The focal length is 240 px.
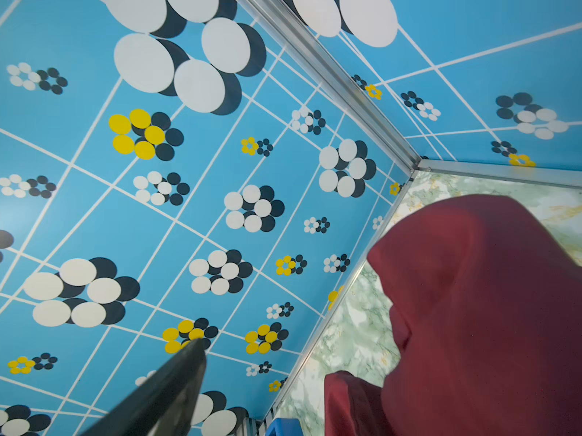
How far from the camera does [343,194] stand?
0.560 metres

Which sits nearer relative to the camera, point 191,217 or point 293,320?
point 191,217

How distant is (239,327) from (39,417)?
0.356 metres

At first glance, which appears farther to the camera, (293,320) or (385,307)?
(293,320)

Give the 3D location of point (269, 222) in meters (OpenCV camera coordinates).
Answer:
(-0.041, 0.008, 0.532)

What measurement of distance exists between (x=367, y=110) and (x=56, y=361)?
2.377 ft

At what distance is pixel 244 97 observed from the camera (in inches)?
18.08

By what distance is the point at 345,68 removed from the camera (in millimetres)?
447

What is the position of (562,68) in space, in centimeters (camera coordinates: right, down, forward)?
(27.2, -14.1, 20.7)

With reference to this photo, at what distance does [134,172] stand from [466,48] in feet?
1.695

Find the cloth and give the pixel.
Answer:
(503,302)

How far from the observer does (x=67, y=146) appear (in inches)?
16.40

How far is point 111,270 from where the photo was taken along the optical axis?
0.478 metres

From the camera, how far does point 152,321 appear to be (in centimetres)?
52.1

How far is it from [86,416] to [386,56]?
817 mm

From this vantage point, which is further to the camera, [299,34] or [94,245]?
[94,245]

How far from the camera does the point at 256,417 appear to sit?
651mm

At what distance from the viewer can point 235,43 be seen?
433 mm
